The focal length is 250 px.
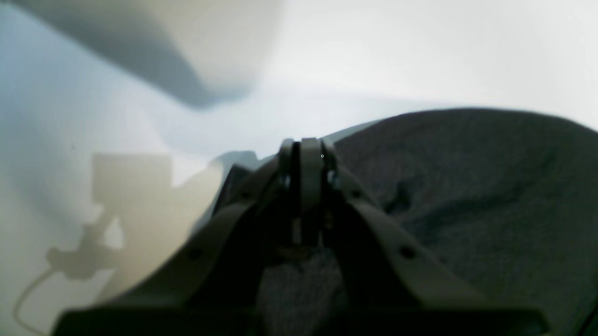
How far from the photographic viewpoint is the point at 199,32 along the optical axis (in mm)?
166

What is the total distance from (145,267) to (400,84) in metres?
0.223

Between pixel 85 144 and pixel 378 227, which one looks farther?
pixel 85 144

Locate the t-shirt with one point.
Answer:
[467, 186]

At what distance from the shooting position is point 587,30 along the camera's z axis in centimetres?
20.7

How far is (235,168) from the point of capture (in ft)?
0.580

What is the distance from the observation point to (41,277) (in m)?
0.164

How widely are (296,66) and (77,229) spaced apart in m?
0.183

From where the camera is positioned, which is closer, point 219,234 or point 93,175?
point 219,234

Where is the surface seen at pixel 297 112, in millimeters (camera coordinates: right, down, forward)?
(-5, -41, 180)

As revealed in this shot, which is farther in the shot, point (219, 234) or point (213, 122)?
point (213, 122)

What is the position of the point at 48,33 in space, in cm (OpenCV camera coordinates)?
(-15.8, -8.5, 15.3)

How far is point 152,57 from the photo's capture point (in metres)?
0.163

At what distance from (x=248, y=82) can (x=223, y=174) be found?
2.57 inches

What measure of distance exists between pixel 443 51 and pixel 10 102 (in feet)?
0.966

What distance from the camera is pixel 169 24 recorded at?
0.534 feet

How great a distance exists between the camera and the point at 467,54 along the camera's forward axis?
0.636 ft

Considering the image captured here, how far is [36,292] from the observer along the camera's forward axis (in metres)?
0.164
